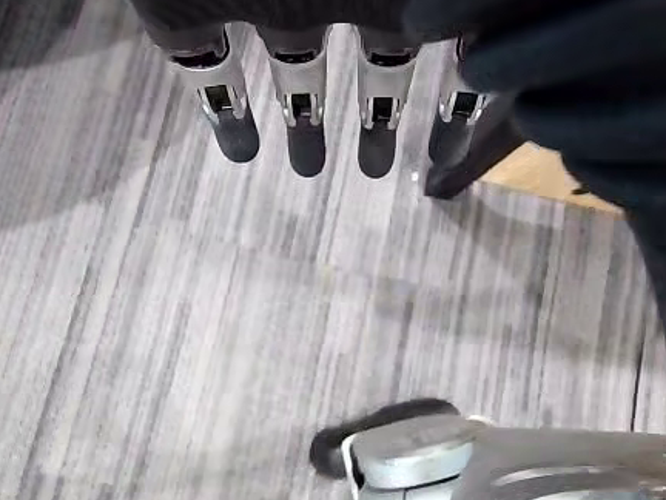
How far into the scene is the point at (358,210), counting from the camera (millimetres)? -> 175
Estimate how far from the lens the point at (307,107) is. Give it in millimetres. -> 149
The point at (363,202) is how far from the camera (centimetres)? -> 17.7
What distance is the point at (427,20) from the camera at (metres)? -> 0.057
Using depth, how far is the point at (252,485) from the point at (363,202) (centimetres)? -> 10.4
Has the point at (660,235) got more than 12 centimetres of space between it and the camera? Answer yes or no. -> No
